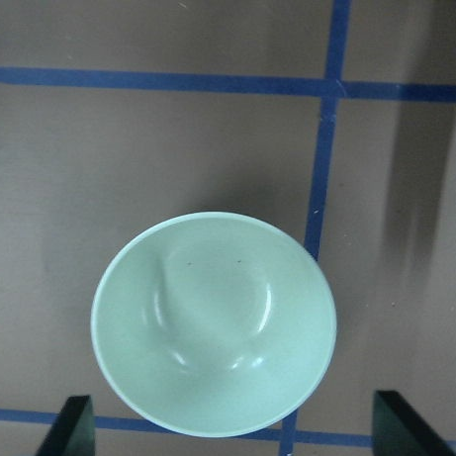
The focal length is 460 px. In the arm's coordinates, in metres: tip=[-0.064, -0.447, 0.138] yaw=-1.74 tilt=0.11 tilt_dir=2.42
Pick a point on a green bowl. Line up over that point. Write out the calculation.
Green bowl: at (215, 320)
Spot straight below the gripper: (228, 284)
Gap right in the picture ≈ -0.009 m
Gap up in the picture ≈ -0.026 m
Picture right, in the arm's axes = (cos(yaw), sin(yaw)) = (cos(-1.74), sin(-1.74)) = (-0.168, -0.986)
Picture up, in the arm's axes = (-sin(yaw), cos(yaw)) = (0.986, -0.168)
Move = gap right × picture right + gap up × picture up = -0.009 × (-0.168, -0.986) + (-0.026) × (0.986, -0.168) = (-0.024, 0.013) m
Target = tip + move = (-0.064, -0.447) + (-0.024, 0.013) = (-0.088, -0.434) m
Distance to move = √((-0.024)² + 0.013²) = 0.027 m
Already lined up (within 0.02 m)? 0.027 ≥ 0.02, so no
